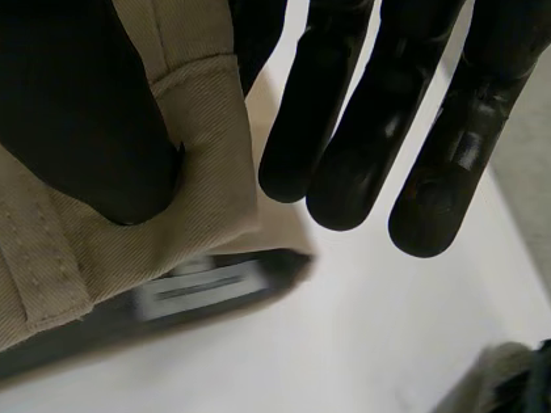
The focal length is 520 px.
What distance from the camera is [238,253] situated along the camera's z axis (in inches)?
11.02

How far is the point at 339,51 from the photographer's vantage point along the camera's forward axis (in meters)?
0.133

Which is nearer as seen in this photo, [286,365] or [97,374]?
[97,374]

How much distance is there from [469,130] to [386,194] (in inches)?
12.38

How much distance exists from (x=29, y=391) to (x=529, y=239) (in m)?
0.611

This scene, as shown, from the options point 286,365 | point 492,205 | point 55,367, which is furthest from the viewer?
point 492,205

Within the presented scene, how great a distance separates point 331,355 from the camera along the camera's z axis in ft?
0.996

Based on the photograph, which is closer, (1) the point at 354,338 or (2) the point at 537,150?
(1) the point at 354,338

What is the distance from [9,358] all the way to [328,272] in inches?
7.86

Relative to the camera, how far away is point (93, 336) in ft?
0.677

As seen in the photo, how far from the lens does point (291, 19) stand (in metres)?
0.420

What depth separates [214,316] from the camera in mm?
254

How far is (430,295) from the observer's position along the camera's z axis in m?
0.417

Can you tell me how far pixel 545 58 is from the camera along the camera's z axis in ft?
1.948

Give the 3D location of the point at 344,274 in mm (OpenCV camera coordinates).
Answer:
(46, 46, 343)

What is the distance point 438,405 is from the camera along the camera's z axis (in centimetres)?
36.4

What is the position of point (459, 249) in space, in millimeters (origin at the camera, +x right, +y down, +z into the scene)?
(175, 41, 492)

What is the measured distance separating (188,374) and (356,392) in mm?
123

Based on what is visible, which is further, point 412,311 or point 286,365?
point 412,311

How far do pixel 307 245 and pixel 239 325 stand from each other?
8.3 cm

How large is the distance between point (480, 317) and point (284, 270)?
0.257 metres

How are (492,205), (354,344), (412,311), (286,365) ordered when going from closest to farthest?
(286,365), (354,344), (412,311), (492,205)

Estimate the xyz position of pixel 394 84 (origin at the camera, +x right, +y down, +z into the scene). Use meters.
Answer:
(0.028, -0.028, 0.123)
